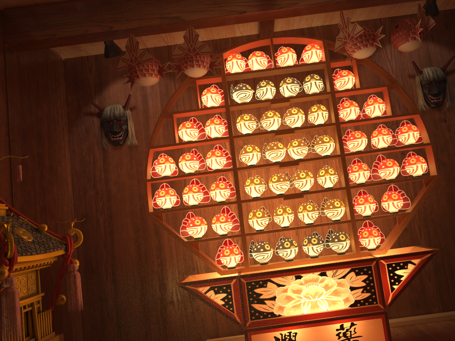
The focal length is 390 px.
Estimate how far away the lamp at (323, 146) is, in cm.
270.0
